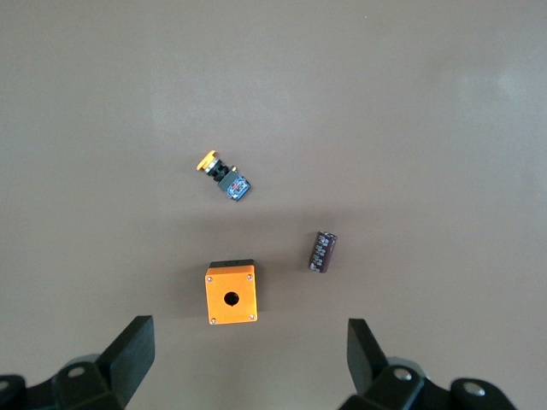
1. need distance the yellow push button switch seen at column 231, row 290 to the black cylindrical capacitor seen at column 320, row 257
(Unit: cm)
14.8 cm.
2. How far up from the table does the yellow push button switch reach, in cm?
6.2 cm.
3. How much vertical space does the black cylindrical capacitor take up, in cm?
2.7 cm.
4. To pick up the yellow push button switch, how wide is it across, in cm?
7.3 cm.
